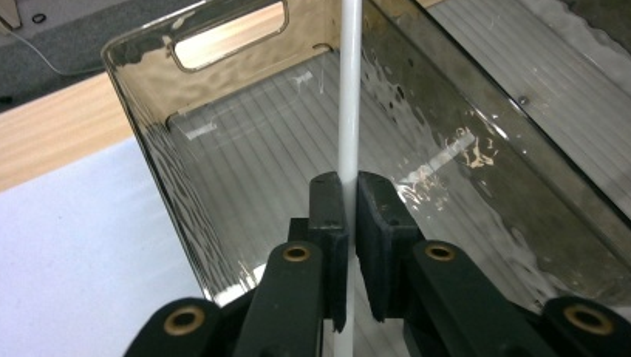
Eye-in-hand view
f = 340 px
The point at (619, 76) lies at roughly 256 millimeters from the camera.
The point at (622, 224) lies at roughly 140 millimeters from the camera.
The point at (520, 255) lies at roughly 195 millimeters from the camera.
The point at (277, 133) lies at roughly 249 millimeters from the camera.
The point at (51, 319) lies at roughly 205 millimeters from the camera.
